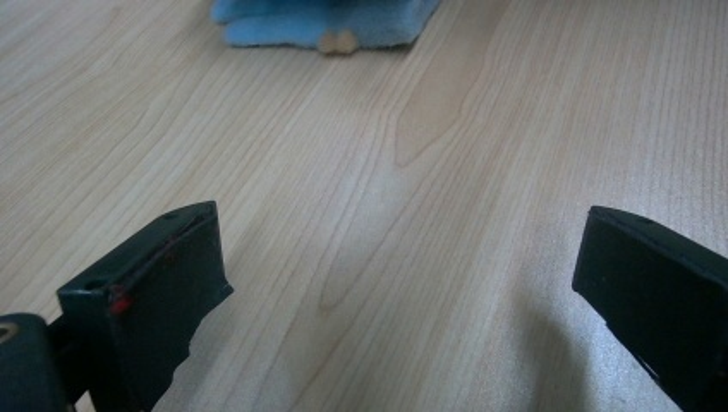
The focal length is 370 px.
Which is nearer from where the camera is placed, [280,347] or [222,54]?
[280,347]

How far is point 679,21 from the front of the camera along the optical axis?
0.528 feet

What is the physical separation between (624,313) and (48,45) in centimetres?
31.8

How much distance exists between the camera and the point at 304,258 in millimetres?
127

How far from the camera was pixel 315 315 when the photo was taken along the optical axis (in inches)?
4.56

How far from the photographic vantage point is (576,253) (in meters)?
0.114

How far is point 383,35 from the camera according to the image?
16.9cm

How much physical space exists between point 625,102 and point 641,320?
0.344 feet

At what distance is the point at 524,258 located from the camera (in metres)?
0.116

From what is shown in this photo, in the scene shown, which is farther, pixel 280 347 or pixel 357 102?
pixel 357 102

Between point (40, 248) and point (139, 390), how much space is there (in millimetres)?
123

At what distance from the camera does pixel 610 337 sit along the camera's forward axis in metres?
0.101

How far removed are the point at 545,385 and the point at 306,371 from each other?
65 millimetres

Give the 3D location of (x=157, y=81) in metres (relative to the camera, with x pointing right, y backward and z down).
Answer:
(-0.108, -0.193, -0.065)

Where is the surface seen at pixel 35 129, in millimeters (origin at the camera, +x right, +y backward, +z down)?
(-167, -187, -39)

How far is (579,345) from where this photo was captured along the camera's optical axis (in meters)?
0.101

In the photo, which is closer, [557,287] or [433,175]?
[557,287]
